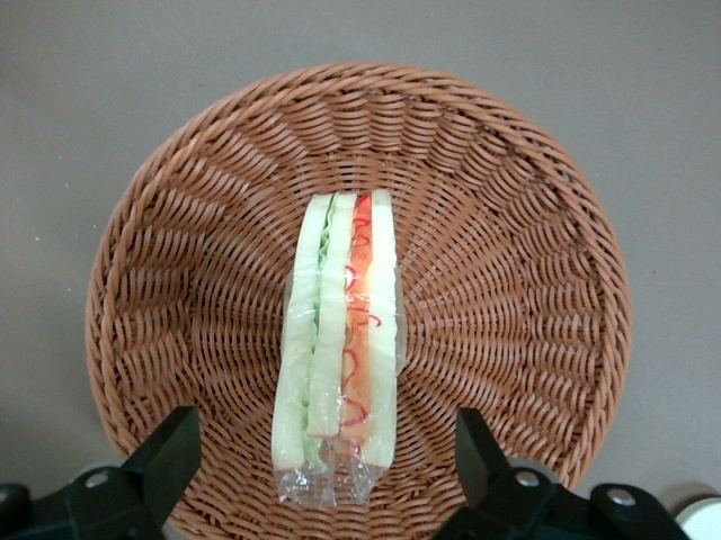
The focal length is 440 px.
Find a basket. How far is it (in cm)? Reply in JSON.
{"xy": [507, 282], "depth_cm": 27.7}
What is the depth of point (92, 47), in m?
0.26
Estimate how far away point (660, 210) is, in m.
0.29
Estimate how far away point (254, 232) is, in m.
0.27
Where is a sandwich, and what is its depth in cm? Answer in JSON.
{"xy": [338, 350], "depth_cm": 18.5}
